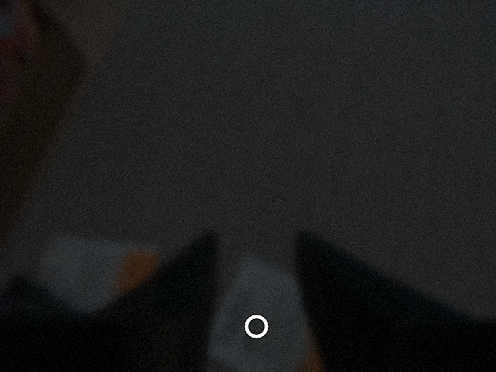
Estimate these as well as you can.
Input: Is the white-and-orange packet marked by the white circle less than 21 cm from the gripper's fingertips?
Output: yep
